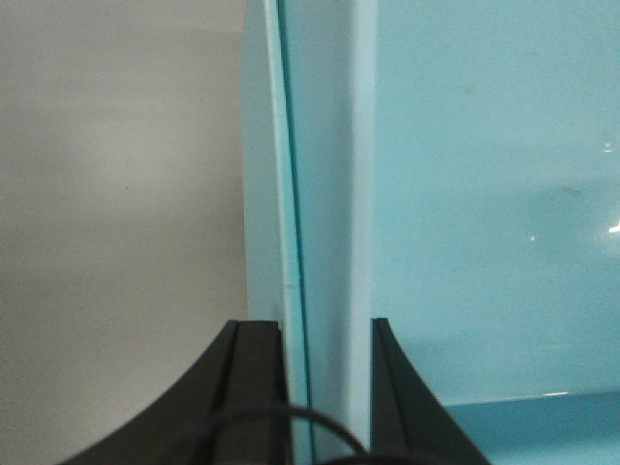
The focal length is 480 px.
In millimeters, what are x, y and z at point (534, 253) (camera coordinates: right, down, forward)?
(102, 18, 210)

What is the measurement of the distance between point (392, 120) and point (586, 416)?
150 millimetres

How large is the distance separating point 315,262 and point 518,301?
0.492ft

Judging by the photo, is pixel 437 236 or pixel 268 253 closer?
pixel 268 253

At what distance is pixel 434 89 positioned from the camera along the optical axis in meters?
0.201

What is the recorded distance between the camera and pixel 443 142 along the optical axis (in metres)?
0.205

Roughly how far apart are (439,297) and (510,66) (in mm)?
104

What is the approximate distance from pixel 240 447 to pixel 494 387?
17.3cm

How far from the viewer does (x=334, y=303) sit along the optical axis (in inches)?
3.18

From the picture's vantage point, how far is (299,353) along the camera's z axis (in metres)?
0.096

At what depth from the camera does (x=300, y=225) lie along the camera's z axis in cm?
10.3

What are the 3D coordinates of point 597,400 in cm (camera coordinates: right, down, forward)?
(13.3, 8.4, 21.4)

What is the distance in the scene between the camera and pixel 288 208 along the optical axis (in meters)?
0.106

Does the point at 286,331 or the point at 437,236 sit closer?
the point at 286,331

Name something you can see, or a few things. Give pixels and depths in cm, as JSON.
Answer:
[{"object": "light blue bin", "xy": [483, 195], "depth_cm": 20.8}]

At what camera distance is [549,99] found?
8.28 inches

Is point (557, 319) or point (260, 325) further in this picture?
point (557, 319)

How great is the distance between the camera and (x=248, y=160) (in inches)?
8.36
